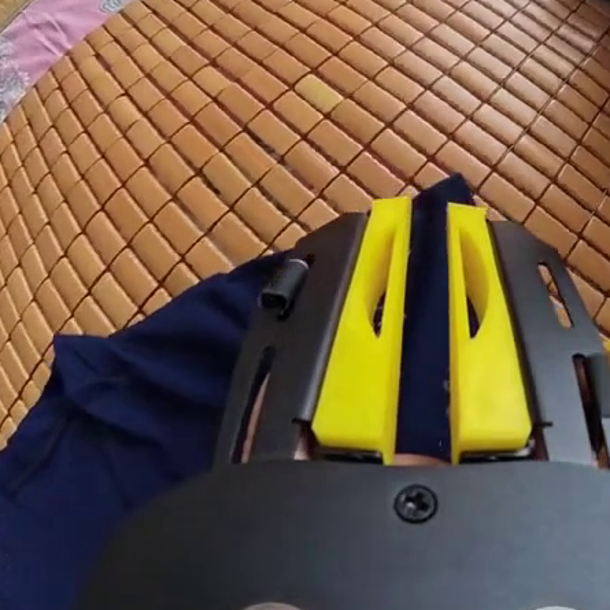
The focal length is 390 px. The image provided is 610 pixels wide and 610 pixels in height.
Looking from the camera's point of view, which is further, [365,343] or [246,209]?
[246,209]

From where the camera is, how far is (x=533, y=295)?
77mm

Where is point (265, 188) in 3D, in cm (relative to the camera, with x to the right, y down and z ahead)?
(-2.6, -6.9, 23.1)

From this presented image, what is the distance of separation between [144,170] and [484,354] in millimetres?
246

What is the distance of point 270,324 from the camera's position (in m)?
0.090

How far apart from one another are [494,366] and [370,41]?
252mm

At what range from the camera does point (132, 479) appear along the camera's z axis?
0.750 ft

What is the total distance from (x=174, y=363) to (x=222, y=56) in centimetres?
20.9

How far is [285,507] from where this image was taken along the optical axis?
0.058 metres

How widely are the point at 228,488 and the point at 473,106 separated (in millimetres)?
249

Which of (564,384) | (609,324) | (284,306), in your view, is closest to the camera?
(564,384)

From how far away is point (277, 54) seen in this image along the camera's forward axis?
23.8 centimetres

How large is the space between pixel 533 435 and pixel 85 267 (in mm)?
268

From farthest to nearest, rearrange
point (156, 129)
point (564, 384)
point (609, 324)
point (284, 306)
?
1. point (156, 129)
2. point (609, 324)
3. point (284, 306)
4. point (564, 384)

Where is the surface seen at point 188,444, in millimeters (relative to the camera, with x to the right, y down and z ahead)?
(-70, 82, 224)

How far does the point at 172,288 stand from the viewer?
0.235 meters

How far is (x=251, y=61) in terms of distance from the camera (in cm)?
24.2

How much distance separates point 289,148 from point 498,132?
0.137 m

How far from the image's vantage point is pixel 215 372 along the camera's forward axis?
0.222 m

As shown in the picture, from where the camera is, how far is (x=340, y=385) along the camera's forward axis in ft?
0.249

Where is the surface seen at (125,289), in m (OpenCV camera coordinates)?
(-0.114, -0.004, 0.241)

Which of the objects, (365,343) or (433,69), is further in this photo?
(433,69)
